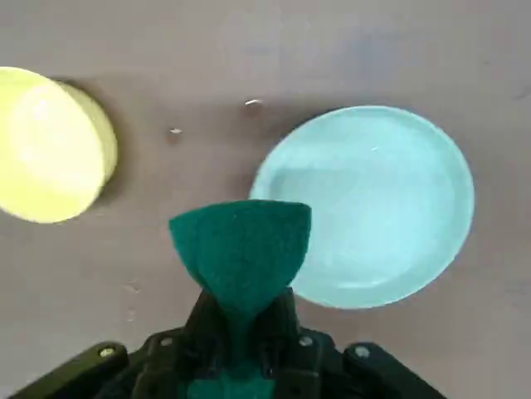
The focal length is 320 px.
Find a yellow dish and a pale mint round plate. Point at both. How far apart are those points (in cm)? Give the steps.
Yellow dish: at (58, 140), depth ≈ 27.7 cm
Pale mint round plate: at (384, 180), depth ≈ 27.3 cm
Gap across the image ≈ 28.3 cm
Depth gap = 27.7 − 27.3 = 0.4 cm
Distance = √(gap across the image² + depth gap²) = √(28.3² + 0.4²) = 28.3 cm
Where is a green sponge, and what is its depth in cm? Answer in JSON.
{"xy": [242, 248], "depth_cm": 12.8}
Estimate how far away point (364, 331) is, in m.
0.334
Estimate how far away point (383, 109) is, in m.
0.239
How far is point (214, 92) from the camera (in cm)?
26.1
